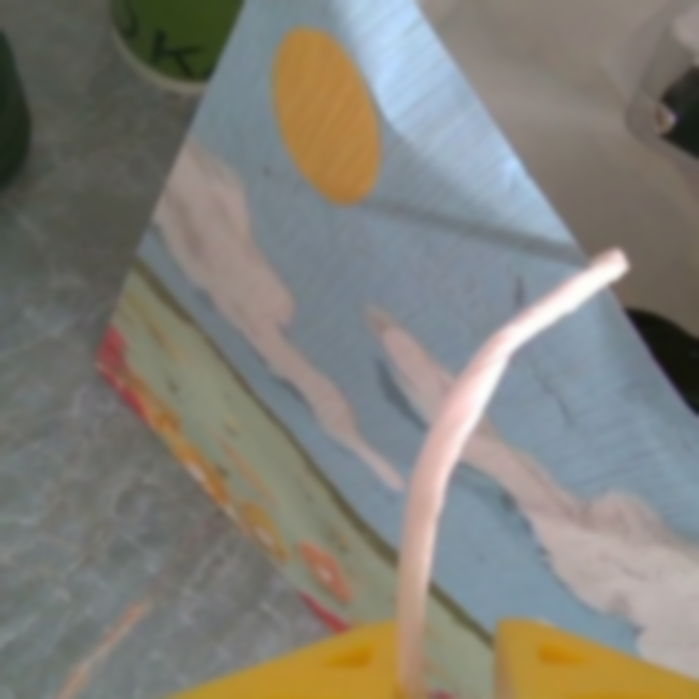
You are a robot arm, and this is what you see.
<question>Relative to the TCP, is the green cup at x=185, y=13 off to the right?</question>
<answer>no</answer>
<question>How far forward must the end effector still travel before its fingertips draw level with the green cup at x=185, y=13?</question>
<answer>around 284 mm</answer>
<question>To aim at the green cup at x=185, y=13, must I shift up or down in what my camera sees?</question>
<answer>up</answer>
